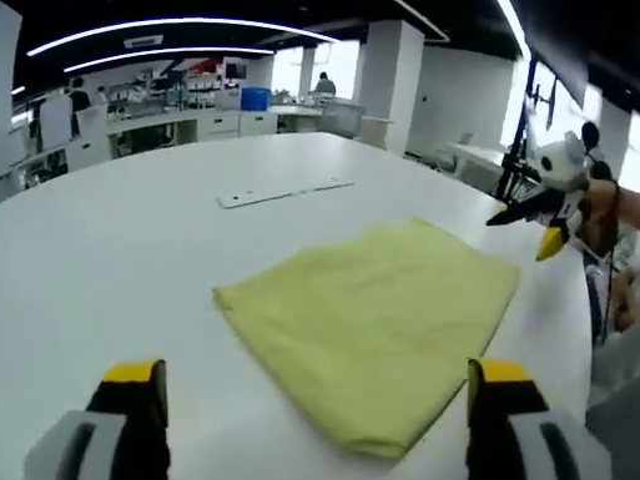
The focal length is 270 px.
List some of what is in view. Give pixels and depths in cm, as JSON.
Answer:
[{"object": "folded yellow garment", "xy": [371, 323], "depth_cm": 23.5}, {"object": "white table", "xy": [92, 272], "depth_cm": 23.6}, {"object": "thin white strip", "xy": [281, 190], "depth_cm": 49.8}]

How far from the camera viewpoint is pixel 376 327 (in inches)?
9.10

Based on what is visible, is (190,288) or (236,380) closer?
(236,380)

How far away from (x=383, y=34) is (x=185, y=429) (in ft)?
16.065

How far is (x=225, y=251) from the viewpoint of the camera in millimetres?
311

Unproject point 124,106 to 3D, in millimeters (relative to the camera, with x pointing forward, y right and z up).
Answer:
(3657, -3851, 2734)

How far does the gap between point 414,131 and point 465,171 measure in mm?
2865

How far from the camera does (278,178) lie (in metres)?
0.556

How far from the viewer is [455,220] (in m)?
0.493

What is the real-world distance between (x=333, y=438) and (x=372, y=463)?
0.033 metres

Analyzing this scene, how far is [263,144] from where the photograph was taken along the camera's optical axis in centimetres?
86.5

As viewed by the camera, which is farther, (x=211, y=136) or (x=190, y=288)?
(x=211, y=136)

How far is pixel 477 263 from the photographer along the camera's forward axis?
348 millimetres

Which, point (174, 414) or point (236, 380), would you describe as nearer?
point (174, 414)

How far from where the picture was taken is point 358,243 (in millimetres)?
354

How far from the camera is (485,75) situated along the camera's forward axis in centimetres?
327.5

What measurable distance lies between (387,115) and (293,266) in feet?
13.896

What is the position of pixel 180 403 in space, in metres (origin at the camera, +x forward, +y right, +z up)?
(0.144, -0.101, -0.117)
